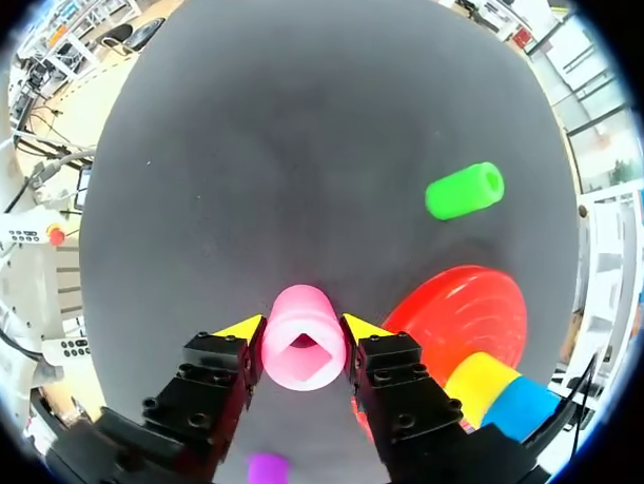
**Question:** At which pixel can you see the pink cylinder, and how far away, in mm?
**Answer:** column 304, row 346, 88 millimetres

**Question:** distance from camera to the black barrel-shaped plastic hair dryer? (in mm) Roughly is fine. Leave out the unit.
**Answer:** Not in the image.

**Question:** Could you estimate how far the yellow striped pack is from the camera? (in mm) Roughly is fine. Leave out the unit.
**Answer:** Not in this picture.

